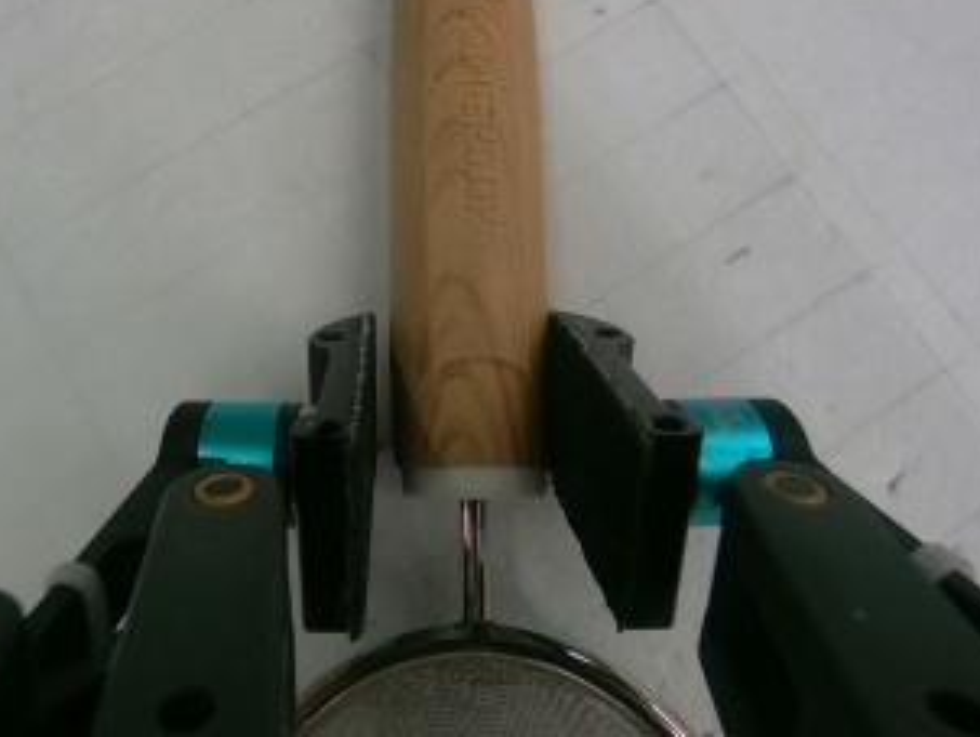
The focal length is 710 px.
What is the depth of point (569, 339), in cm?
8.5
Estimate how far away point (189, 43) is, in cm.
12.2
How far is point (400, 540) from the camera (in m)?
0.11
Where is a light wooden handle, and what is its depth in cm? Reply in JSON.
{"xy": [468, 310], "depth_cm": 8.8}
